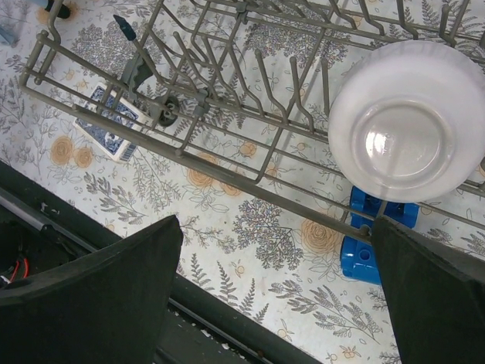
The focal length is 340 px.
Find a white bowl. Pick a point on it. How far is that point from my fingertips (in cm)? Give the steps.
Where the fingertips would meet: at (275, 223), depth ≈ 14.9 cm
White bowl: at (414, 109), depth ≈ 19.1 cm
Ahead = object depth − fingertip depth = 19.1 − 14.9 = 4.2 cm
Right of the fingertips ≈ 7.9 cm
Down from the fingertips ≈ -6.0 cm
Distance = √(ahead² + right² + down²) = √(4.2² + 7.9² + (-6.0)²) = 10.8 cm
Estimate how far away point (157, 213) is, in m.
0.381
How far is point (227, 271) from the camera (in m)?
0.346
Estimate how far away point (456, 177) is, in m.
0.196
